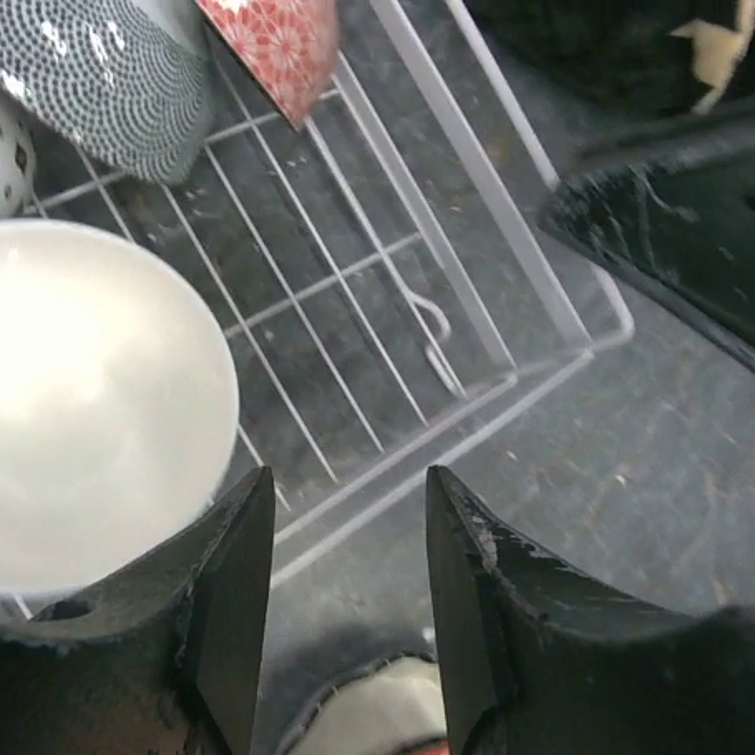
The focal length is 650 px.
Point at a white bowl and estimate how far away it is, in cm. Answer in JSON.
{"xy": [29, 385], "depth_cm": 22.6}
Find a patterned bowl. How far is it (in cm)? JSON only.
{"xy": [113, 73], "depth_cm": 21.0}
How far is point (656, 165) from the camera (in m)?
0.114
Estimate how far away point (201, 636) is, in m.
0.075
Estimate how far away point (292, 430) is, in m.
0.336
